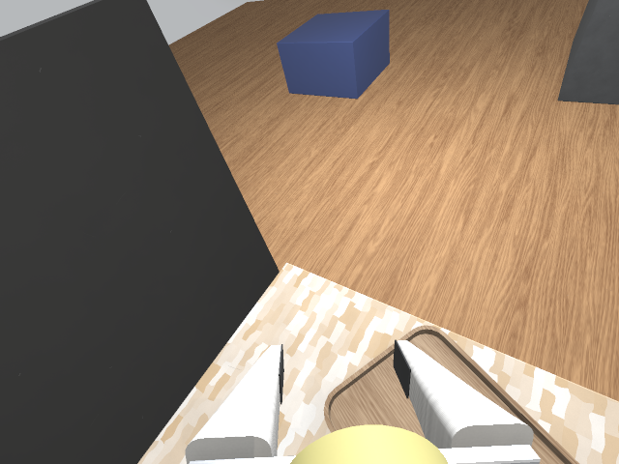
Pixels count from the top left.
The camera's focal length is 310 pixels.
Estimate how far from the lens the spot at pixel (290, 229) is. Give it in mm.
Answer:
Measured from the camera, the spot at pixel (290, 229) is 1396 mm away.
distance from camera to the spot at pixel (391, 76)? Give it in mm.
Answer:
The spot at pixel (391, 76) appears at a camera distance of 2189 mm.
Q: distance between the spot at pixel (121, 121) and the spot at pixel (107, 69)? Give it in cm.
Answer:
The estimated distance from the spot at pixel (107, 69) to the spot at pixel (121, 121) is 3.8 cm.
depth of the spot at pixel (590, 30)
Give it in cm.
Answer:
The camera is separated from the spot at pixel (590, 30) by 136.9 cm.
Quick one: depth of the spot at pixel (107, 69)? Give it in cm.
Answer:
The camera sees the spot at pixel (107, 69) at a depth of 23.6 cm.
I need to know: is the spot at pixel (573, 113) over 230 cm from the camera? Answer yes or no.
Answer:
No
